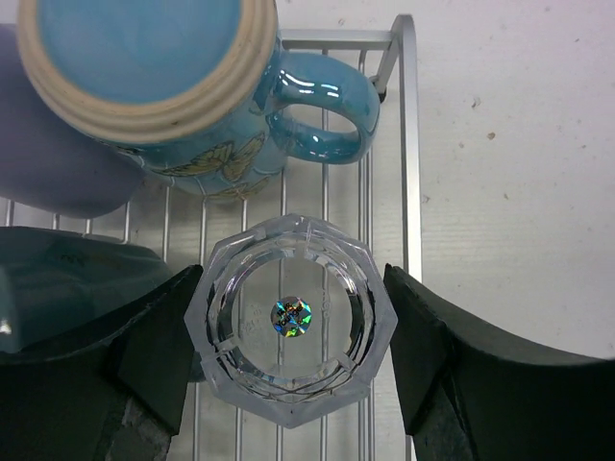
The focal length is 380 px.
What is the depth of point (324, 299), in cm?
11.9
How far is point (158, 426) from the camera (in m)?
0.11
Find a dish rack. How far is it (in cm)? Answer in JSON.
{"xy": [165, 220], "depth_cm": 26.4}
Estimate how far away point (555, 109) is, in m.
0.28
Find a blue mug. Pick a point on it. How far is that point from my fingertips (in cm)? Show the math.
Where the fingertips would meet: at (292, 295), depth ≈ 14.8 cm
Blue mug: at (188, 85), depth ≈ 11.2 cm
Forward = object depth - fingertip depth = 11.2 - 14.8 = -3.6 cm
Right of the fingertips ≈ -3.0 cm
Down from the fingertips ≈ -6.9 cm
Straight-line distance = √(forward² + right² + down²) = √((-3.6)² + (-3.0)² + (-6.9)²) = 8.3 cm
